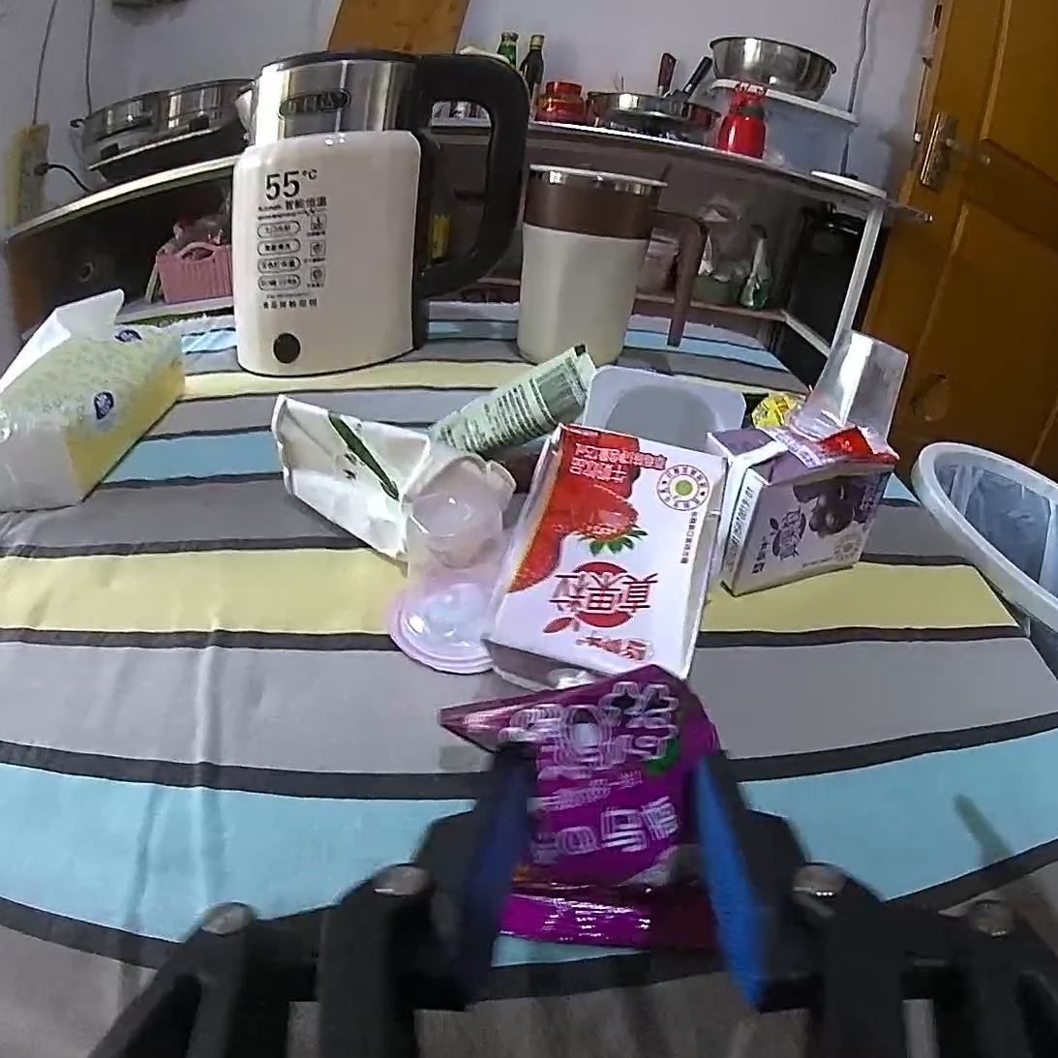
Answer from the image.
**Rejecting the object shown lower in the frame, which of the white cup or the purple snack wrapper at (601, 805) would be chosen?**
The white cup

**Using a heat-style depth colormap where near is light and far is dark, would the crumpled white wrapper at (349, 468) or the brown-lidded jug be the darker patch? Answer the brown-lidded jug or the crumpled white wrapper at (349, 468).**
The brown-lidded jug

**Suppose a cable pulls the purple snack wrapper at (601, 805) and the crumpled white wrapper at (349, 468) toward the lens at the same speed. Does the purple snack wrapper at (601, 805) arrive first?**
Yes

**Slicing the image top to bottom at a point between the crumpled white wrapper at (349, 468) and the purple snack wrapper at (601, 805), would the purple snack wrapper at (601, 805) be in the left or right half?**
Right

**If the brown-lidded jug slid into the white kettle, which way would the white kettle get knocked from the camera's view, right or left?**
Left

**Sweeping your eyes right to left across the picture, which one do you see second, the crumpled white wrapper at (349, 468) or the white cup?**
The crumpled white wrapper

